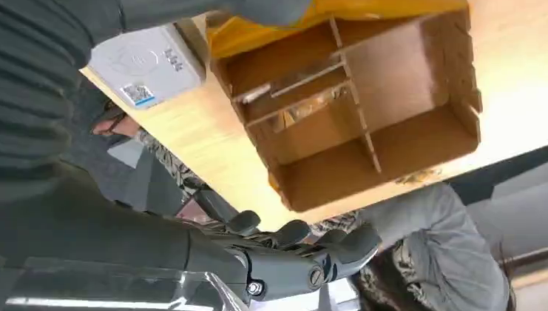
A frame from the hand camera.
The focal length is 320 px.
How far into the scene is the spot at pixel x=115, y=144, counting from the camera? ~55.9in
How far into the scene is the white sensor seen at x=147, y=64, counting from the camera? ~11.4in
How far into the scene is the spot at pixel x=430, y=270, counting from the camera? ~26.2in
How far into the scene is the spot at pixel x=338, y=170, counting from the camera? ~13.1in
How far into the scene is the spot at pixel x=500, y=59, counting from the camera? ~15.5in
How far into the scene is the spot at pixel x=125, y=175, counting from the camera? ~64.9in
